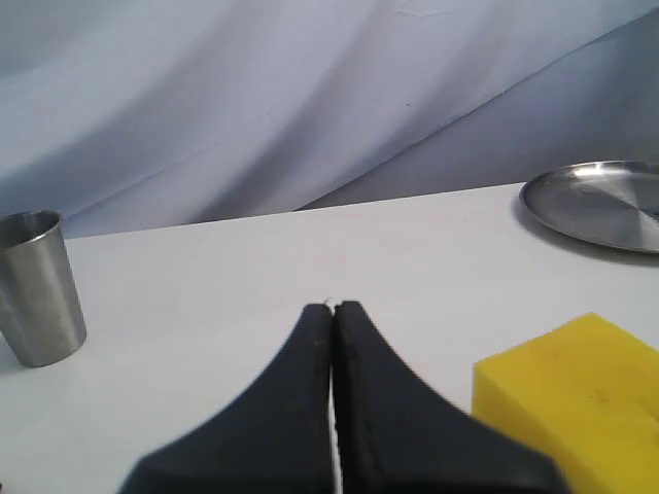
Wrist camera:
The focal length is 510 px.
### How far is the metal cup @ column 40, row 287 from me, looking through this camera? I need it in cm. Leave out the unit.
41.9

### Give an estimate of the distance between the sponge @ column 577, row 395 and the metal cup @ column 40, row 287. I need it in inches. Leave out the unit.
15.6

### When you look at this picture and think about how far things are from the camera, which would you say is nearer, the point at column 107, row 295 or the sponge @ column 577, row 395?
sponge @ column 577, row 395

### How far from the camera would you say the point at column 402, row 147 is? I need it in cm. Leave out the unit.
90.8

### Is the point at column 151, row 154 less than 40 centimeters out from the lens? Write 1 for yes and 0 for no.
0

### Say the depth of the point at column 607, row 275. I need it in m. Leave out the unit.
0.472

